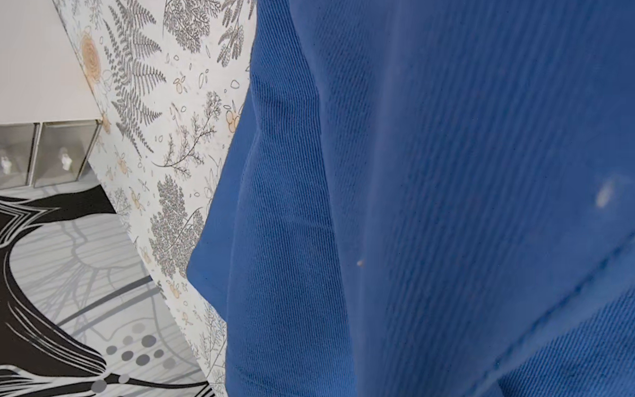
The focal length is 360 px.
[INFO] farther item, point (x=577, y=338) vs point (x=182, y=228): Point (x=182, y=228)
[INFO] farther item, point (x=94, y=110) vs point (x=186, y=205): Point (x=94, y=110)
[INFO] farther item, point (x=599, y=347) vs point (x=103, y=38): Point (x=103, y=38)
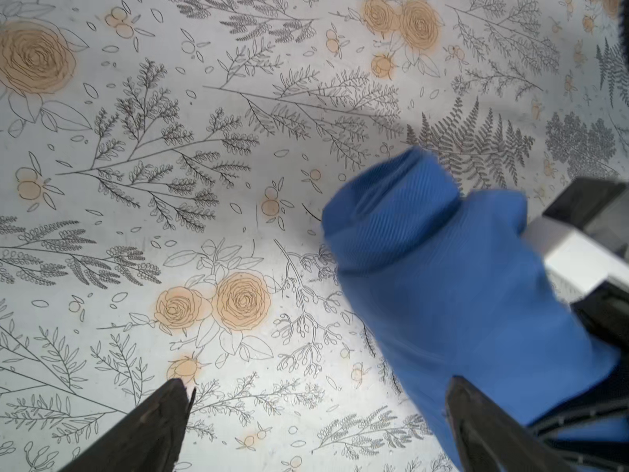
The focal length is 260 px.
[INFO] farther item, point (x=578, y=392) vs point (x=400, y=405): Point (x=400, y=405)
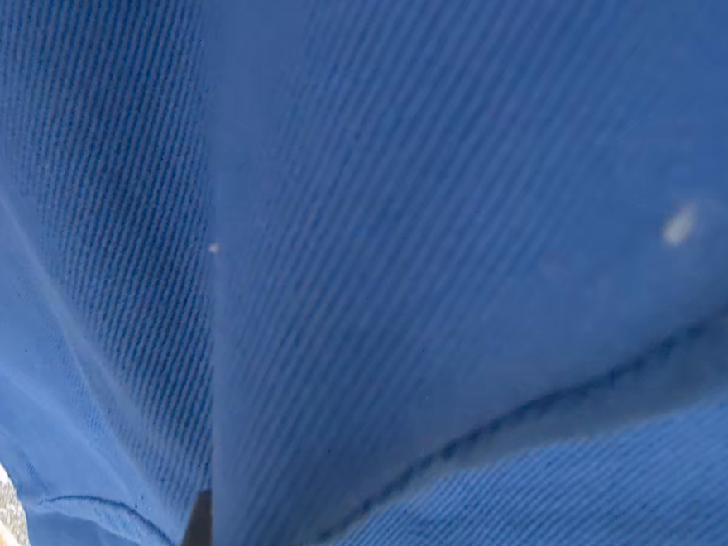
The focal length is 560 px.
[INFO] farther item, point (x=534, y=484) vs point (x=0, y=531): Point (x=0, y=531)
